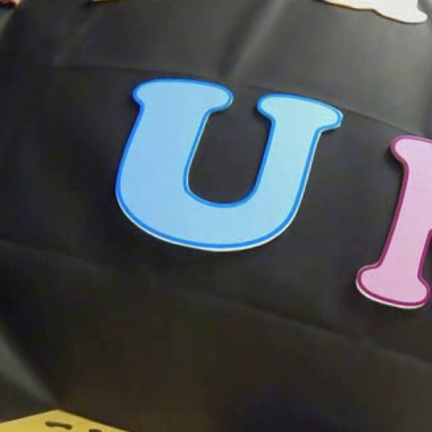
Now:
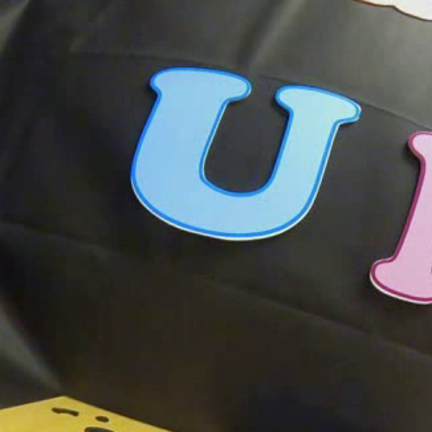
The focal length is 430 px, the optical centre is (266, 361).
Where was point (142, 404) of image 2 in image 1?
[134, 416]
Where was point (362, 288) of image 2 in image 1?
[349, 295]
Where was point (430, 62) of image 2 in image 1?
[410, 65]
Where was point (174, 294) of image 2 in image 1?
[162, 306]
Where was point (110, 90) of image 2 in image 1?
[94, 103]
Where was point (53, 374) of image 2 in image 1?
[46, 388]
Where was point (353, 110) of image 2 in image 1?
[334, 117]
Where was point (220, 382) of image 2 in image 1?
[211, 391]
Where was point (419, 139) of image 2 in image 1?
[401, 144]
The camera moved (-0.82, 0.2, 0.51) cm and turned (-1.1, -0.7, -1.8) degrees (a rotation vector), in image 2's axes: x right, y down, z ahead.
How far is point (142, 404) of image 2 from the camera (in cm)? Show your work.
Match in image 1: (134, 416)
Lens distortion: too large to triangulate
Depth ≈ 72.3 cm
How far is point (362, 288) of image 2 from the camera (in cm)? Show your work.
Match in image 1: (349, 295)
Lens distortion: too large to triangulate
Depth ≈ 65.6 cm
